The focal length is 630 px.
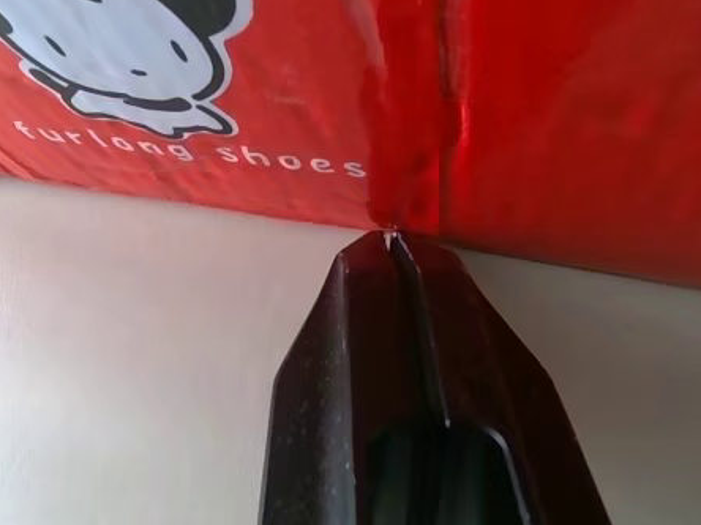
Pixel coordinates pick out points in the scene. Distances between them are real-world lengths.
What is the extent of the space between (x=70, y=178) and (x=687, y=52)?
101 mm

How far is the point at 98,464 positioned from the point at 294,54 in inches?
3.04

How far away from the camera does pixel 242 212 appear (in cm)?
10.9

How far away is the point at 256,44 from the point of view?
0.06m

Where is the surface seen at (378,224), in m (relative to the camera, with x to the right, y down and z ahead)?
(0.004, -0.006, 0.097)

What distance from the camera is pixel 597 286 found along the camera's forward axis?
9.4 centimetres

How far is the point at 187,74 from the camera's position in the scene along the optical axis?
0.07 m

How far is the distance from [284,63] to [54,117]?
40mm

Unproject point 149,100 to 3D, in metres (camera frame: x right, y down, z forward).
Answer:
(-0.025, -0.020, 0.075)

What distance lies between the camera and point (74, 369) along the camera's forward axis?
0.11 meters

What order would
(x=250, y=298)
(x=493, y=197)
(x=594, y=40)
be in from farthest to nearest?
1. (x=250, y=298)
2. (x=493, y=197)
3. (x=594, y=40)

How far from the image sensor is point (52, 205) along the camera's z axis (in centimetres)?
12.3

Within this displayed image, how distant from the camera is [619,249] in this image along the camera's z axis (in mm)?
82

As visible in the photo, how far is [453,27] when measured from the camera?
58mm

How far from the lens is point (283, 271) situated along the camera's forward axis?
106mm

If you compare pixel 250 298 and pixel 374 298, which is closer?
pixel 374 298

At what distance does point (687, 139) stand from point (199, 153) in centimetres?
5.9

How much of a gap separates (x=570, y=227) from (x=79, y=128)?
0.07m

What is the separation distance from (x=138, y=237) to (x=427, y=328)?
6.9 centimetres

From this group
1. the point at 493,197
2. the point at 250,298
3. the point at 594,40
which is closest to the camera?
the point at 594,40

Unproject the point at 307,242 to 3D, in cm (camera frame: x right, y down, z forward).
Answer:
(-0.7, -0.4, 10.6)

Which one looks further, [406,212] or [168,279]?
[168,279]

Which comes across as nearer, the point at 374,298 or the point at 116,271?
the point at 374,298
